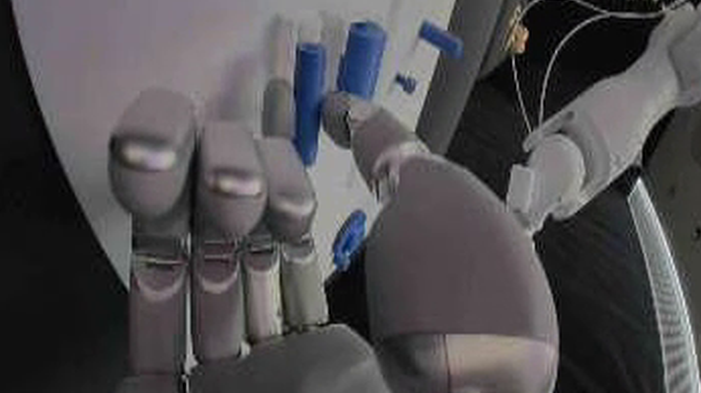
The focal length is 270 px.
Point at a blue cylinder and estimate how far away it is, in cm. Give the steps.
Pixel: (359, 69)
Endpoints: (344, 54), (380, 63)
Size in the image = √((380 - 344)² + (63 - 54)²) = 37 px
Real size ≈ 2.1 cm
Distance from the camera = focal length × real size / size in the image = 270 × 2.1 / 37 = 15.3 cm
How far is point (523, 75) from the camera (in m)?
2.30
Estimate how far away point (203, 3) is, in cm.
9.7
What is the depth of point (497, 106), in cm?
210.3
